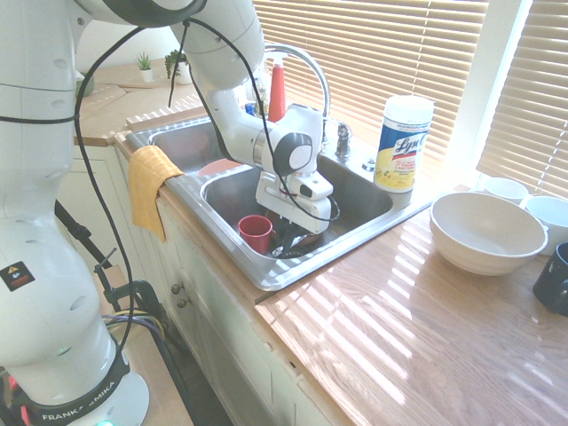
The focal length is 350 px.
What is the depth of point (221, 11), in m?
0.396
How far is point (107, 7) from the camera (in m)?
0.305
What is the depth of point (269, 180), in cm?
80.7
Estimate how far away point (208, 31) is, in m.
0.409
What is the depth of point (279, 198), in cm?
79.9
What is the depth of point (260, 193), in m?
0.839
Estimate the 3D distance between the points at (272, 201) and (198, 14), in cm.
47.4
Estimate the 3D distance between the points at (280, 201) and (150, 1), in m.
0.548
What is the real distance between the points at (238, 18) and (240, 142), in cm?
26.5
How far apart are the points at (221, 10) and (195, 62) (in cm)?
8.6
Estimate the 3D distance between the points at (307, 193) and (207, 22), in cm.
38.7
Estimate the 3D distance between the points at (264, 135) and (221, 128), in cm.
8.7
